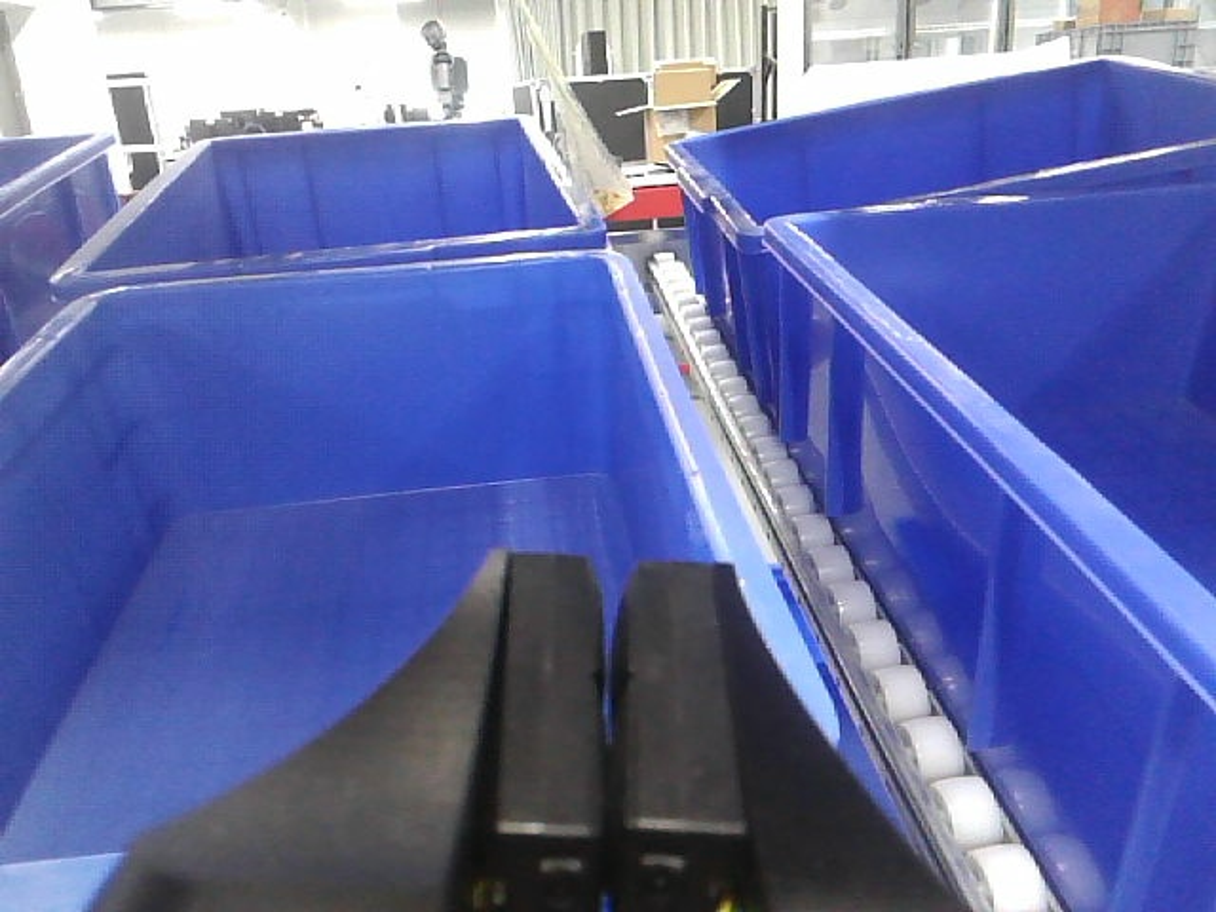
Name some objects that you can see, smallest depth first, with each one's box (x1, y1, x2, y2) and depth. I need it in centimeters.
- blue plastic bin: [768, 186, 1216, 912], 35.8 cm
- blue plastic bin: [0, 255, 836, 912], 62.4 cm
- blue plastic bin: [0, 137, 118, 363], 87.6 cm
- blue plastic bin: [669, 59, 1216, 412], 95.8 cm
- blue plastic bin: [53, 118, 606, 300], 103.9 cm

